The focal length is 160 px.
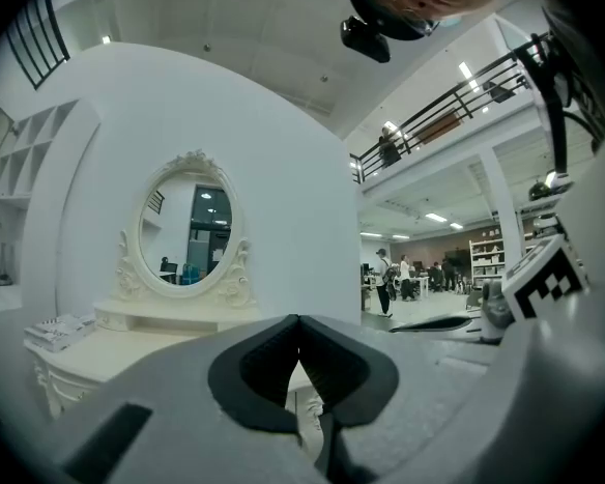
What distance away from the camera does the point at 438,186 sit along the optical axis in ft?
9.20

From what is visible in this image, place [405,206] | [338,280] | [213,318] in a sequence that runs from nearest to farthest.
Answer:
[213,318], [338,280], [405,206]

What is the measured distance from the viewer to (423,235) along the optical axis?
16.751 ft

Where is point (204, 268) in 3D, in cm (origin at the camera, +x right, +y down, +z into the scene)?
(-44.8, 12.5, 64.1)

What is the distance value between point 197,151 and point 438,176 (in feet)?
12.57

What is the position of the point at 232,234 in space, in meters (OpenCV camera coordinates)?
(-0.315, -0.033, 0.669)

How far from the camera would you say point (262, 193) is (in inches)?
31.62

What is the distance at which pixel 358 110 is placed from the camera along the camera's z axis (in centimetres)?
376.3

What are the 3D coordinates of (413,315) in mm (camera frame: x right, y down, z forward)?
(2859, 1890, 3331)

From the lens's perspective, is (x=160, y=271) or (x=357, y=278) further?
(x=357, y=278)

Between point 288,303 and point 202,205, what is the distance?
2.153ft

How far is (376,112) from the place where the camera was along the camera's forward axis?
367.0 centimetres

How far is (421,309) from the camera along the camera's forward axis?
12.160ft

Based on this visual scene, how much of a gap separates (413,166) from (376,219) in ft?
7.00

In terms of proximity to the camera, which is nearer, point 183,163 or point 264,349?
point 264,349

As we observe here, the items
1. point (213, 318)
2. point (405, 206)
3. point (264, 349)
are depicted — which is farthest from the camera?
point (405, 206)

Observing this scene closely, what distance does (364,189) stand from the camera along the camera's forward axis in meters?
3.98

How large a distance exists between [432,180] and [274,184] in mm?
3559

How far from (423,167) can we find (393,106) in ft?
8.15

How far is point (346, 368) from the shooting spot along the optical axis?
0.06 metres

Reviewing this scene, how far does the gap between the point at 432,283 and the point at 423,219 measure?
2.57 metres

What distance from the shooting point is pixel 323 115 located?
14.207ft

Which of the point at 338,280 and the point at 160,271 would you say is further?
the point at 338,280
